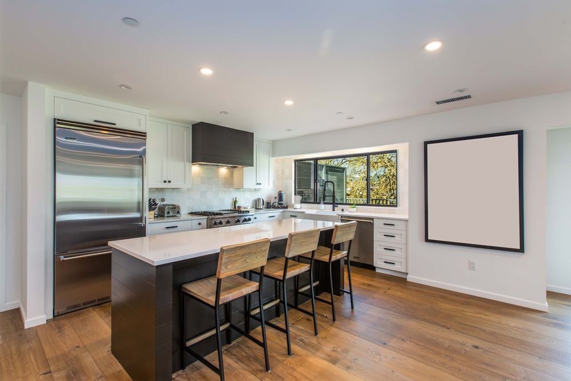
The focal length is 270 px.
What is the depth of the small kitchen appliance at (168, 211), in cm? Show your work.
Opposite edges: (157, 210), (180, 210)
Actual span ≈ 34.9 cm
Span in pixels = 180 − 157 = 23 px
Depth = focal length × actual span ÷ span in pixels = 270 × 34.9 ÷ 23 = 409.7 cm
